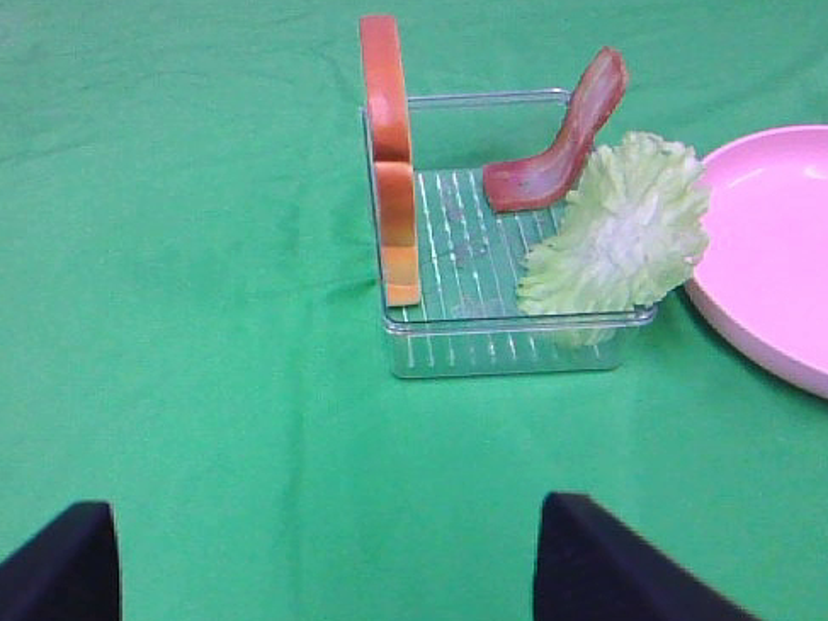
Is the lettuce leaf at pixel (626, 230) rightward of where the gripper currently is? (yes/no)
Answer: yes
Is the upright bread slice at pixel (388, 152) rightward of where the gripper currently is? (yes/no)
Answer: yes
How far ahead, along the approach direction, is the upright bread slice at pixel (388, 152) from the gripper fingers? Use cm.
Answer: 30.6 cm
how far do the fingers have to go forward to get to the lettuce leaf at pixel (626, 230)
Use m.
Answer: 0.327 m
